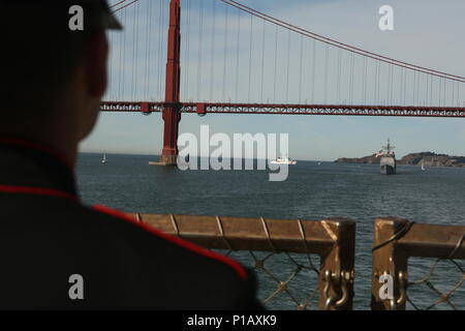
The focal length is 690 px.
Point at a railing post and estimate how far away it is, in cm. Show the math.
Location: (389, 264)
Endpoints: (388, 309), (390, 217)
Size in pixels = √((390 − 388)² + (309 − 217)²) = 92 px
Physical size ≈ 28.0 cm
Distance from the camera = focal length × physical size ÷ size in pixels = 690 × 28.0 ÷ 92 = 210.0 cm
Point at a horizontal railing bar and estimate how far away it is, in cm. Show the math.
Location: (251, 233)
Endpoints: (129, 214), (338, 239)
Size in pixels = √((338 − 129)² + (239 − 214)²) = 210 px
Physical size ≈ 65.1 cm
Distance from the camera = focal length × physical size ÷ size in pixels = 690 × 65.1 ÷ 210 = 213.9 cm
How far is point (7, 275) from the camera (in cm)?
109.7
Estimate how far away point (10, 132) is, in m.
1.13
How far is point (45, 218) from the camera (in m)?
1.11
